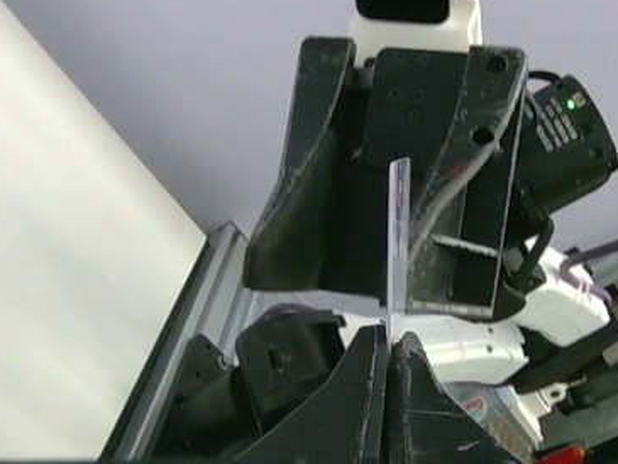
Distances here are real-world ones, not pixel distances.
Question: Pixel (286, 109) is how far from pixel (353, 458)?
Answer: approx. 68.1cm

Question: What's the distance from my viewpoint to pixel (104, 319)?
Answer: approx. 53.7cm

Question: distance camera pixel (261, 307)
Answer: approx. 75.3cm

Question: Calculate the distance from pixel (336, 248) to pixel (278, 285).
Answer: approx. 5.7cm

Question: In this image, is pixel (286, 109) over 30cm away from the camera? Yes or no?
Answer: yes

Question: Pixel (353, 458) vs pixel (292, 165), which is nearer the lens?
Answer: pixel (353, 458)

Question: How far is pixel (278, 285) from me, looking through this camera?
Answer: approx. 20.9cm

